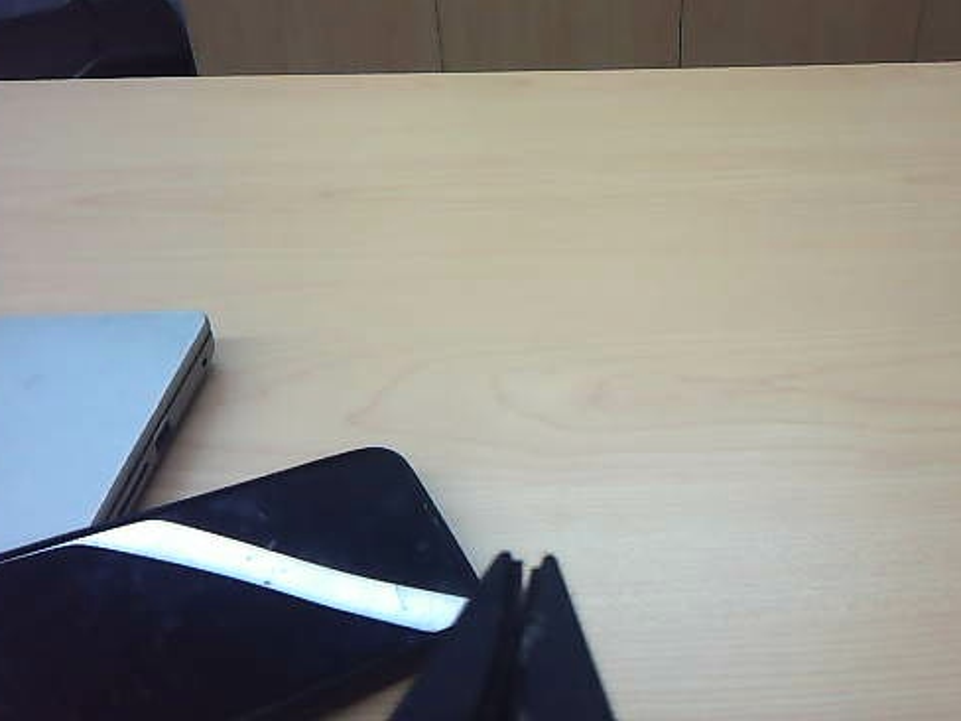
The range from the camera to the phone located at (207, 595) is 249 mm.
To line the gripper up with the phone located at (207, 595), it needs to move 105 mm to the left.
In the wrist camera image, the vertical offset of the phone located at (207, 595) from the gripper's pointing line is 131 mm down.
